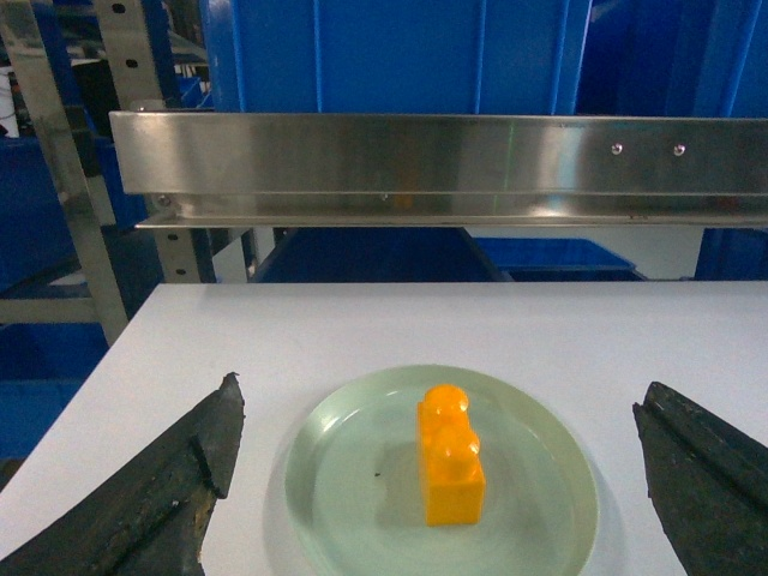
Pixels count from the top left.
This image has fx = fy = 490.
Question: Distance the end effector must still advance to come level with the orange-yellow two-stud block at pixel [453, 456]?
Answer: 10.4 cm

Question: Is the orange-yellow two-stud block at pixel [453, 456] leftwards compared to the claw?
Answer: No

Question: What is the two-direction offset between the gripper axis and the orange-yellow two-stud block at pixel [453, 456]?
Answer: Right: 2.4 cm and down: 13.3 cm

